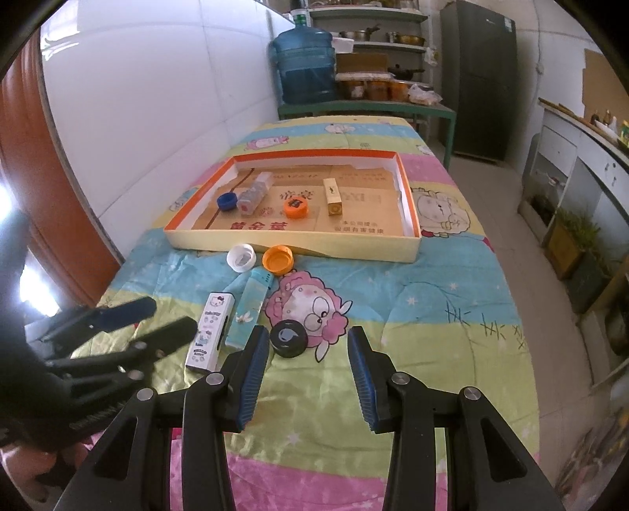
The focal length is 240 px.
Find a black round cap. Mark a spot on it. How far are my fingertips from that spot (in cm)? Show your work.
Where the fingertips would meet: pixel (312, 336), depth ≈ 12.9 cm
Black round cap: pixel (289, 338), depth ≈ 18.0 cm
Forward = object depth - fingertip depth = 18.0 - 12.9 = 5.1 cm
Right of the fingertips ≈ -1.7 cm
Down from the fingertips ≈ 1.7 cm
Straight-line distance = √(forward² + right² + down²) = √(5.1² + (-1.7)² + 1.7²) = 5.6 cm
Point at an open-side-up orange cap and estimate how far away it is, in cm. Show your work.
Location: (278, 260)
Edge pixels: (262, 264), (293, 257)
Span in pixels = √((293 - 262)² + (264 - 257)²) = 32 px
Actual span ≈ 3.2 cm
Distance from the camera = focal length · actual span / span in pixels = 240 · 3.2 / 32 = 24.0 cm
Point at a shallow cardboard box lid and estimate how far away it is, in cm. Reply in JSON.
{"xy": [220, 241], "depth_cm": 25.9}
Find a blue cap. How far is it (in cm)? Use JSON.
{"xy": [227, 201], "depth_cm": 32.4}
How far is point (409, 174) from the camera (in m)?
0.36
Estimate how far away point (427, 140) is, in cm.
187.5
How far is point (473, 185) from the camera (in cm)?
132.8
